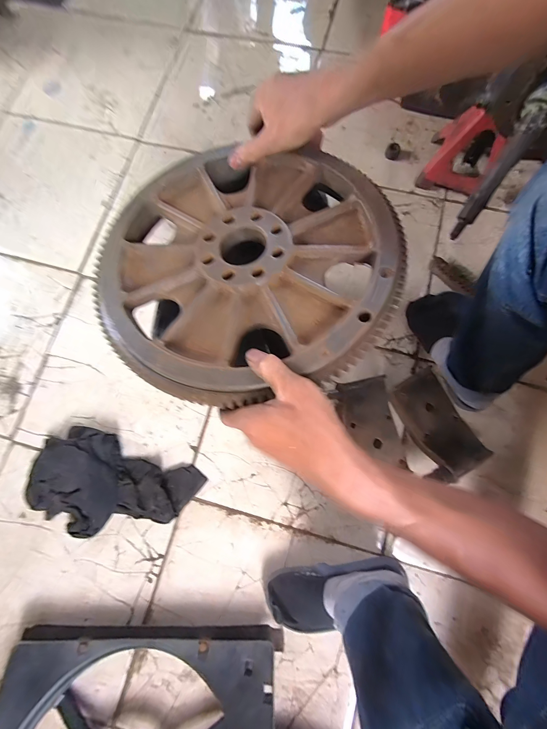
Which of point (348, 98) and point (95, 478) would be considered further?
point (95, 478)

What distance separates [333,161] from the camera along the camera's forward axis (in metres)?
0.328

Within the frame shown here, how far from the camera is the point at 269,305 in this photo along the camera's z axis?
27.8 cm

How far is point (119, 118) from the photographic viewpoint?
2.569 feet

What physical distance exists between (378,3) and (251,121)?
884 millimetres

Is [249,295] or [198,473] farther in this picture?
[198,473]

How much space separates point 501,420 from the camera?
59.3 centimetres

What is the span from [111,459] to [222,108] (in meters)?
0.909

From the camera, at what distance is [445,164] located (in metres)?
0.672

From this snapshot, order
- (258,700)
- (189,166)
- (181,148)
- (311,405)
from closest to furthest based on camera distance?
(311,405)
(189,166)
(258,700)
(181,148)

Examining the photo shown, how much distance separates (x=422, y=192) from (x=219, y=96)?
1.956ft

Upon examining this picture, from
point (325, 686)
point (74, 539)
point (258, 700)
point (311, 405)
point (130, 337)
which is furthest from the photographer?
point (74, 539)

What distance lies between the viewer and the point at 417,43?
0.232 metres

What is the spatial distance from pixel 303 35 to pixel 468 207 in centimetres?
118.8

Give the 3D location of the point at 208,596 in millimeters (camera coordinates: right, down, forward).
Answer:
(-126, 446, 563)

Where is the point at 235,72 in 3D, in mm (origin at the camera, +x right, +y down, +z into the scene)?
(-103, -801, 801)

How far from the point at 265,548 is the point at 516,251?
0.604 metres

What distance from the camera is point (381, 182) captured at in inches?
28.40

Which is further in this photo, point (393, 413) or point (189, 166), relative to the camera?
point (393, 413)

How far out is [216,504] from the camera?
1.945 feet

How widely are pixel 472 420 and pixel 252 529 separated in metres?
0.494

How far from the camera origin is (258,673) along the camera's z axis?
49.3 centimetres

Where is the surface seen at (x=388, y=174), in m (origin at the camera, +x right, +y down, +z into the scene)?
(0.287, -0.472, 0.729)
